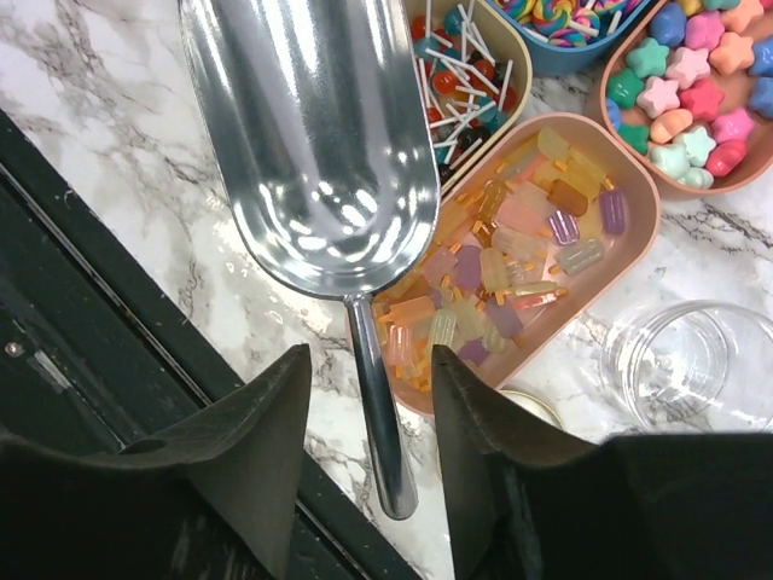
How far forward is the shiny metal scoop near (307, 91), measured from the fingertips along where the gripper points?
4.1 cm
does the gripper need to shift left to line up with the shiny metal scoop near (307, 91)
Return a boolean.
True
